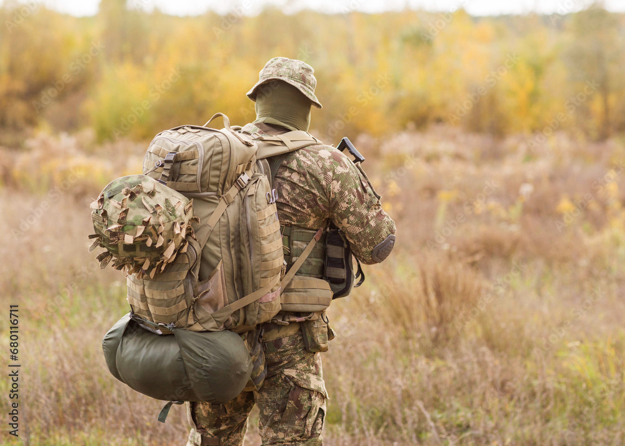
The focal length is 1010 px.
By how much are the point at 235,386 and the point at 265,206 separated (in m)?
0.65

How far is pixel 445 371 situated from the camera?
6.95 metres

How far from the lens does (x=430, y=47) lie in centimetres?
5209

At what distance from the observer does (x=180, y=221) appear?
10.6ft

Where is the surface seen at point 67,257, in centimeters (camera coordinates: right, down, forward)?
(-268, 37, 1104)

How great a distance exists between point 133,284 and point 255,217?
50cm

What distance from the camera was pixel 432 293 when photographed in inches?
323

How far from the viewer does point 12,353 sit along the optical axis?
7.29 meters

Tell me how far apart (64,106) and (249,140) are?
3969 centimetres

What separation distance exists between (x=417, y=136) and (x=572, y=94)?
41.7 ft

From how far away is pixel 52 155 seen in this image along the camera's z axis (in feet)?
67.3

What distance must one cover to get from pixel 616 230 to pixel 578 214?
2.37 metres

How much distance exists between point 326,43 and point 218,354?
76890 millimetres

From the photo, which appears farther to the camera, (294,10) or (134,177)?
(294,10)

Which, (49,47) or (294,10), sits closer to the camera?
(49,47)

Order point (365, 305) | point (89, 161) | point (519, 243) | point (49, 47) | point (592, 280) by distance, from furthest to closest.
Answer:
point (49, 47)
point (89, 161)
point (519, 243)
point (592, 280)
point (365, 305)

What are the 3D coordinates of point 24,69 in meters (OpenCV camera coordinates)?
(-11.31, -6.01, 39.53)

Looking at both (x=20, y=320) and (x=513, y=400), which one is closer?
(x=513, y=400)

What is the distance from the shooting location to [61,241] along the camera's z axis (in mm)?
11719

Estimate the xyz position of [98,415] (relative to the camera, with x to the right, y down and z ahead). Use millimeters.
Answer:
(-1340, 1203, 6312)

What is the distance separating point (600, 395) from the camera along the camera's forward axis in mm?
6355

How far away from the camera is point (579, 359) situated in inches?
272

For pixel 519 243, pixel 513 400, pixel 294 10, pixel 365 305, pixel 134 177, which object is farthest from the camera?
pixel 294 10
